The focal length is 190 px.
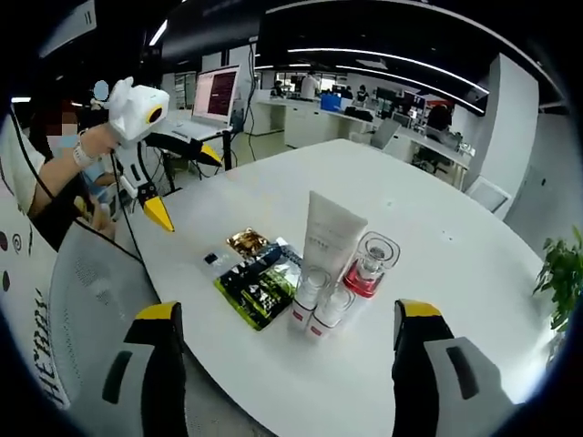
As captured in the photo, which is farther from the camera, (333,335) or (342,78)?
(342,78)

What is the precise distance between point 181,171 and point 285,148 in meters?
1.65

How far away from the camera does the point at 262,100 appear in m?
3.05

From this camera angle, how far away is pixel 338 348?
22.0 centimetres

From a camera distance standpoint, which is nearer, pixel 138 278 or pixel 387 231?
pixel 138 278

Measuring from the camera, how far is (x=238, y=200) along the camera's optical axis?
1.589ft

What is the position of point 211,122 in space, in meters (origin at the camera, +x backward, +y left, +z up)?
(-0.643, 0.301, 0.378)

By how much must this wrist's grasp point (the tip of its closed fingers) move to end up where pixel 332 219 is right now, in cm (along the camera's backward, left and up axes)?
(-3.9, -2.7, 5.5)

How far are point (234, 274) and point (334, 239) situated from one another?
207 mm

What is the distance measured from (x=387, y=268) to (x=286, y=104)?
3.21 m

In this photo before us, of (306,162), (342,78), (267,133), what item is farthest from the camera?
(342,78)

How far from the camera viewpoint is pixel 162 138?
21.7 centimetres

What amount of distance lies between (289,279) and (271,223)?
152mm

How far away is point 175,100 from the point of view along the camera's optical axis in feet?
13.36

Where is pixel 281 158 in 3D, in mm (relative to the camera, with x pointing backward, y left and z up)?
(-729, 27, 236)

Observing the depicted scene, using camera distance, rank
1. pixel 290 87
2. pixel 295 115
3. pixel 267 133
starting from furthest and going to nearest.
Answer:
pixel 290 87 > pixel 267 133 > pixel 295 115

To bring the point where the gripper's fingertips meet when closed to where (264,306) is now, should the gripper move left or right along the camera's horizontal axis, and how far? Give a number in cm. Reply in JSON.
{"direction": "left", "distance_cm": 4.8}

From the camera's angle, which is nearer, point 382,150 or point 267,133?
point 382,150

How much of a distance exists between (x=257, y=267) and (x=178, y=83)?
6137 mm

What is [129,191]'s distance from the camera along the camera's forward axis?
168 mm

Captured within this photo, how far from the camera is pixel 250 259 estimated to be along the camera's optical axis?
1.113 ft

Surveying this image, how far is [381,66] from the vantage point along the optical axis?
372.5cm

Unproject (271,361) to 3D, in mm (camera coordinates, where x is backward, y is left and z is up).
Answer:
(-202, 23, -188)

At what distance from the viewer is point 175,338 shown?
0.07 metres

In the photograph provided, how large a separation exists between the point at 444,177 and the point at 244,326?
3748 millimetres

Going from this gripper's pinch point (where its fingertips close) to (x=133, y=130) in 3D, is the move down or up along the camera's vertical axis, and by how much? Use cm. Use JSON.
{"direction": "up", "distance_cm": 15.9}

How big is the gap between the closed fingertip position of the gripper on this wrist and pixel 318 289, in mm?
51
